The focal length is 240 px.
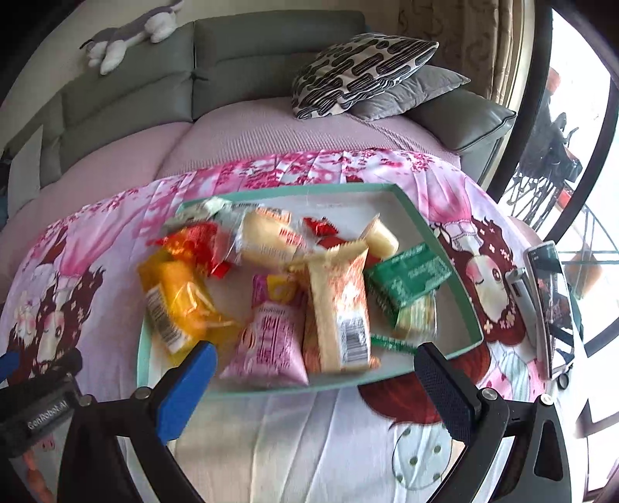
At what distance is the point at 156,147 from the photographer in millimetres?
533

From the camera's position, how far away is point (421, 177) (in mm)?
368

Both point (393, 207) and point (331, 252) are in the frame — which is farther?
point (393, 207)

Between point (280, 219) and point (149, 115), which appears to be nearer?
point (280, 219)

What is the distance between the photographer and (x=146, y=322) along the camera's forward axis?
169 millimetres

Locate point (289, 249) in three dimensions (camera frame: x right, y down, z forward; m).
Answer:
(-0.019, -0.019, 0.189)

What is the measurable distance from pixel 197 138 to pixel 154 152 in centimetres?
17.4

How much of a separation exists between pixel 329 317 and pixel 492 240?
0.974ft

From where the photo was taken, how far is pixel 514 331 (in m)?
0.192

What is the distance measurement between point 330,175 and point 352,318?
270 mm

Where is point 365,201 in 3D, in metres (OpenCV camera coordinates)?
(0.069, -0.098, 0.307)

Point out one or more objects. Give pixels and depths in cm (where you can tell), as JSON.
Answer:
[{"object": "patterned cushion", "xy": [360, 74], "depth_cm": 41.0}, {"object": "grey sofa", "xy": [271, 50]}, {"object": "phone", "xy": [553, 306]}, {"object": "plush toy", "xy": [128, 39]}]

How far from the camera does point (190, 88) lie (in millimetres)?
655

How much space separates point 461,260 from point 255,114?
0.620m

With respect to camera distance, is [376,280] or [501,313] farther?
[501,313]

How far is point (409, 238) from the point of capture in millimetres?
266

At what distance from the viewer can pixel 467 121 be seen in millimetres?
453

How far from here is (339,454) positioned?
137 mm
